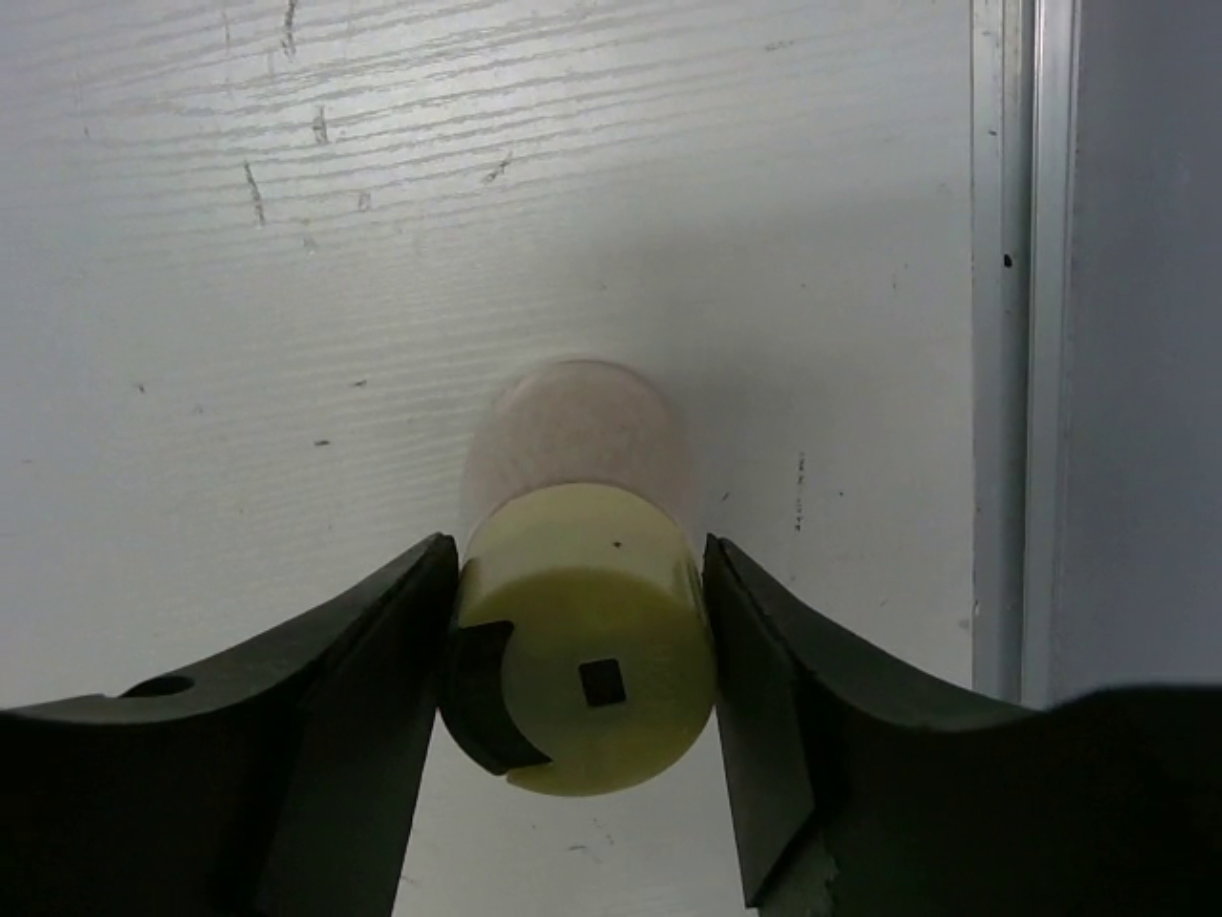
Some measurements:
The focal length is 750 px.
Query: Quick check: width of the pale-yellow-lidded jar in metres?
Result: 0.040 m
